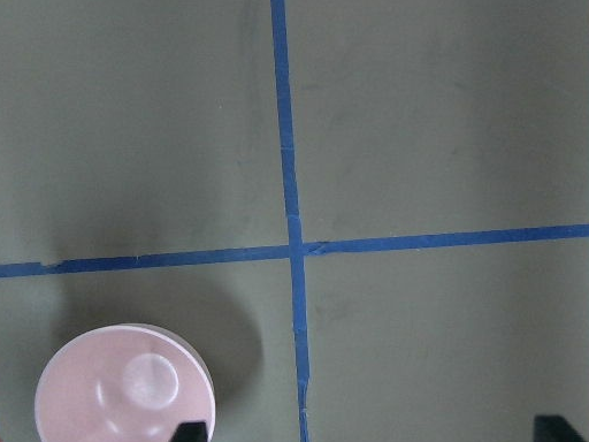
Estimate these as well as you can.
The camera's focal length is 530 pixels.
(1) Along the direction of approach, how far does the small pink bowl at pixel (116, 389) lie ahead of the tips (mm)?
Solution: Roughly 241 millimetres.
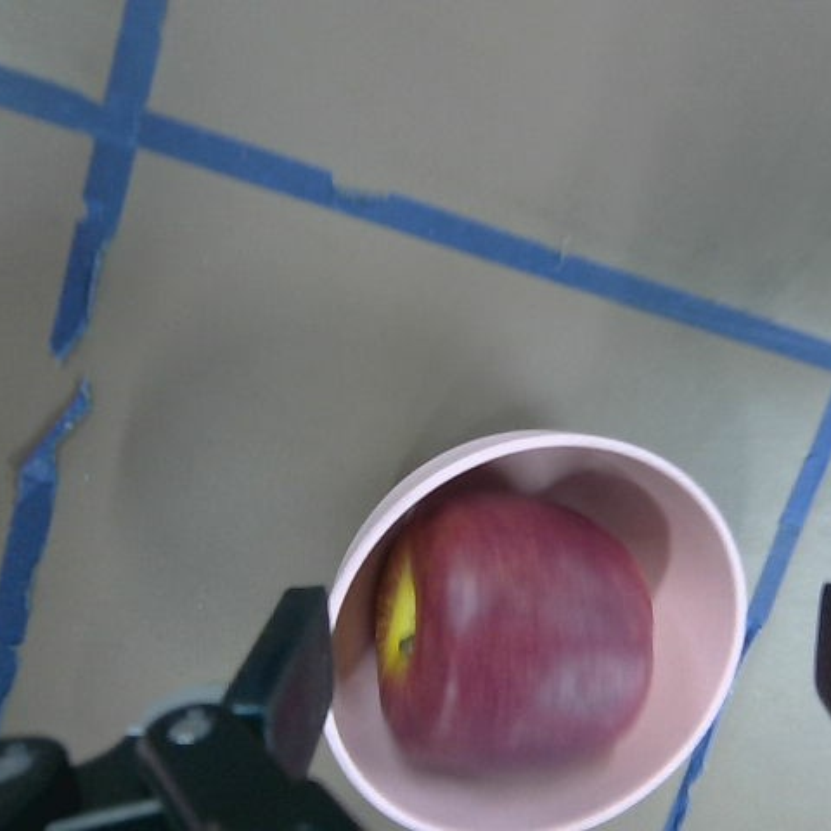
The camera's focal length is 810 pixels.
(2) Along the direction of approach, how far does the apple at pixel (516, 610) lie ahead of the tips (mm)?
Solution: Roughly 52 millimetres.
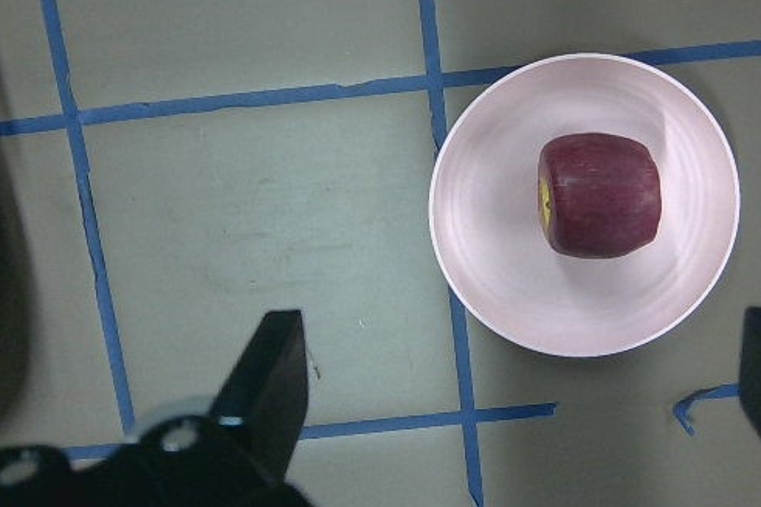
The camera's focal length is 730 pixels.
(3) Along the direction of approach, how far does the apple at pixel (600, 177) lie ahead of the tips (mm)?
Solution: Roughly 248 millimetres.
